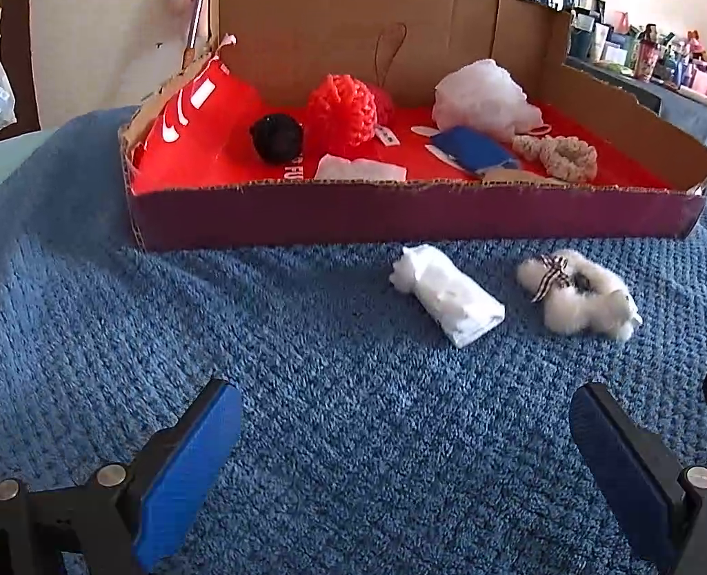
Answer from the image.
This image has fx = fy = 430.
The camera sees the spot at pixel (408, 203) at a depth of 195 mm.
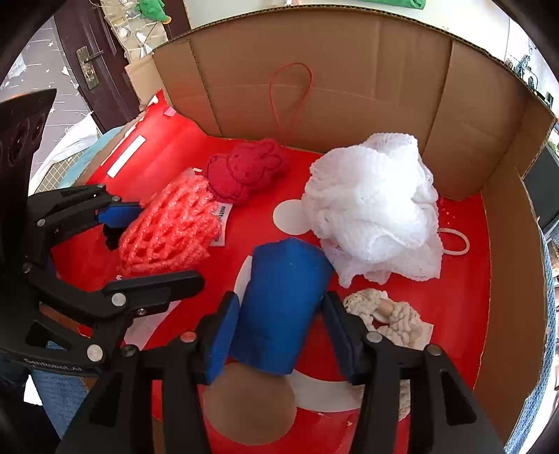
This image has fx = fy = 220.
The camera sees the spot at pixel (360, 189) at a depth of 93 mm.
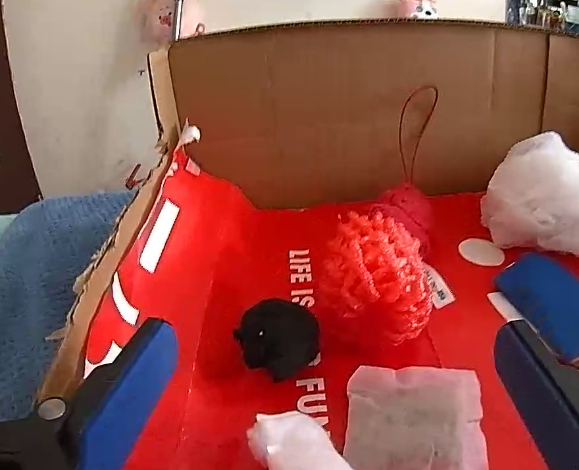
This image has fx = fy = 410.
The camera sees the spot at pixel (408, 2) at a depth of 1024 mm.
